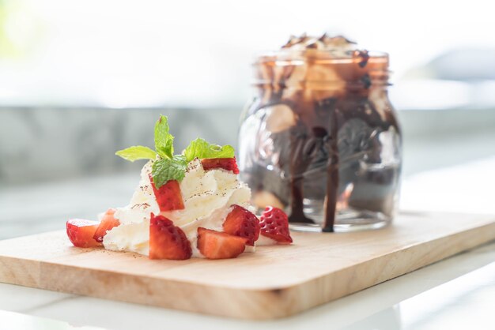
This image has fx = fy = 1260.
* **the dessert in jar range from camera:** 0.664 m
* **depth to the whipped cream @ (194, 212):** 0.591 m
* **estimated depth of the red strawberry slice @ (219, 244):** 0.565 m
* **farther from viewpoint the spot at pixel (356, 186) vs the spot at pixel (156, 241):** the spot at pixel (356, 186)
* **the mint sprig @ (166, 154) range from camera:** 0.601 m
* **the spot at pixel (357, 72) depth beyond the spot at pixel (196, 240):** 0.100 m
